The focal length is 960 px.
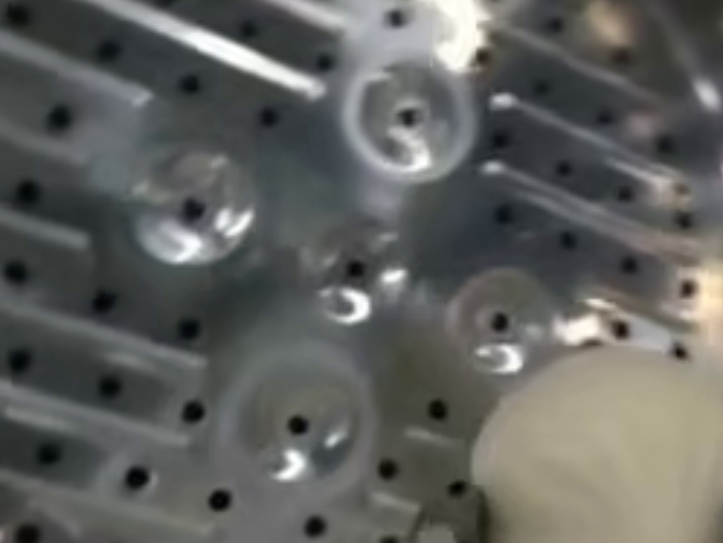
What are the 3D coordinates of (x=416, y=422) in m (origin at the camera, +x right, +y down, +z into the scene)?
(0.018, 0.048, 0.308)

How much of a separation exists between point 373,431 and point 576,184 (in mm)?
106

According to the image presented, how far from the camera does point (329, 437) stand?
1.007 ft

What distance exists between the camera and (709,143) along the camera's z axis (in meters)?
0.321

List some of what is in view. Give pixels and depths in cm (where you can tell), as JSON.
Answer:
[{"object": "perforated floor", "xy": [225, 236], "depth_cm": 30.6}, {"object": "baozi", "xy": [608, 483]}]

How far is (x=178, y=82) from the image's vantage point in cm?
30.6

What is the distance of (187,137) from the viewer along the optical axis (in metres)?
0.306

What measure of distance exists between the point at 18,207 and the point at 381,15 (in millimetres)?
122

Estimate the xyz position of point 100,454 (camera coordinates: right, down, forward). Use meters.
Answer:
(-0.074, 0.053, 0.300)

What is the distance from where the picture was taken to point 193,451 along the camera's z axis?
30.3cm

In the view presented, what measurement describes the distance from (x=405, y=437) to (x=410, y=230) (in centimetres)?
6.6

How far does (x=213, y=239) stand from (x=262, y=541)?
0.093m

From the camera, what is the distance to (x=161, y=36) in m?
0.306

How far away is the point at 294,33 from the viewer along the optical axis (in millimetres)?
312

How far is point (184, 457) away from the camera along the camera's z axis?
303mm
